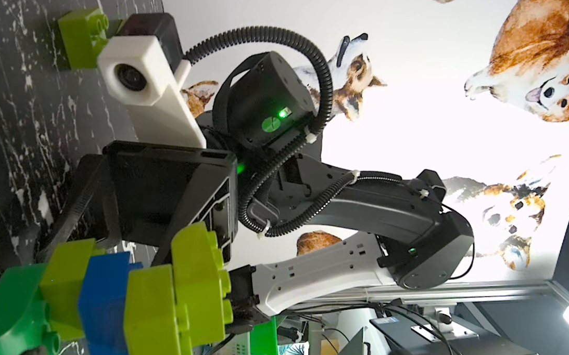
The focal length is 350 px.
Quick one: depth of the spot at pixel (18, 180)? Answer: 15.2 centimetres
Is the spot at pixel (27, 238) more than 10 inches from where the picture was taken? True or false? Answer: false
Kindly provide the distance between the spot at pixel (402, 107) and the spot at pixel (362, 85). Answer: 10.6 centimetres
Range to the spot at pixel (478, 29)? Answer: 79.1 centimetres
